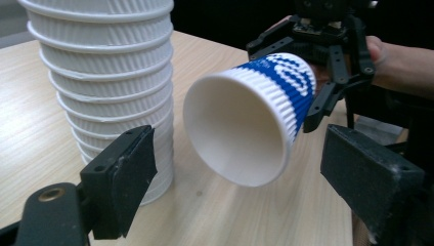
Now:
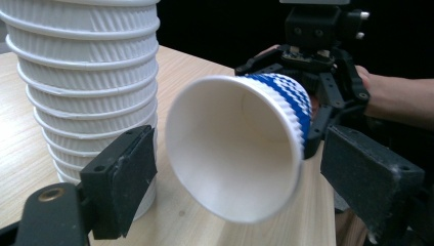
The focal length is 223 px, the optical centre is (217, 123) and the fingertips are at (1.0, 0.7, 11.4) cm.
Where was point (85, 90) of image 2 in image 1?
[105, 74]
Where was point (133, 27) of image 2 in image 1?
[148, 8]
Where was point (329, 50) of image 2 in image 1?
[340, 21]
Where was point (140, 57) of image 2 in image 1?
[156, 40]
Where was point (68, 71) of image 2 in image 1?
[87, 55]
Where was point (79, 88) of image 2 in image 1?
[99, 72]
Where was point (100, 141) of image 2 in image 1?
[121, 124]
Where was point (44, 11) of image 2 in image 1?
out of view
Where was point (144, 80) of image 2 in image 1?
[160, 62]
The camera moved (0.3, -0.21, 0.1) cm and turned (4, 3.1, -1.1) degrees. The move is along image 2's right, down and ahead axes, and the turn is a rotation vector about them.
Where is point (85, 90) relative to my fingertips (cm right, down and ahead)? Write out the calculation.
Same point in image 1: (105, 74)
Lens distortion: small
Without the rotation = (105, 74) rotated by (-4, -3.1, 1.1) degrees = (92, 87)
Shift in x = 92 - 85 = 7 px, too small to triangulate
Depth ≈ 11.7 cm
Right of the camera = (x - centre x) * depth / focal length = (85 - 217) * 11.7 / 223 = -6.9 cm
Down from the camera = (y - centre y) * depth / focal length = (90 - 123) * 11.7 / 223 = -1.7 cm
Offset = (right, down, depth) - fingertips = (-6.9, -1.7, 11.7) - (1.0, 0.7, 11.4) = (-7.9, -2.4, 0.3) cm
Between the fingers? no
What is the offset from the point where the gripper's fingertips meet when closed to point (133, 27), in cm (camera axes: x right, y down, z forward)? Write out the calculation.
Same point in image 1: (148, 8)
Lens distortion: small
Without the rotation = (148, 8) rotated by (-4, -3.1, 1.1) degrees = (139, 24)
Shift in x = 139 - 133 = 6 px, too small to triangulate
Depth ≈ 11.5 cm
Right of the camera = (x - centre x) * depth / focal length = (133 - 217) * 11.5 / 223 = -4.3 cm
Down from the camera = (y - centre y) * depth / focal length = (27 - 123) * 11.5 / 223 = -5.0 cm
Offset = (right, down, depth) - fingertips = (-4.3, -5.0, 11.5) - (1.0, 0.7, 11.4) = (-5.3, -5.7, 0.1) cm
Between the fingers? no
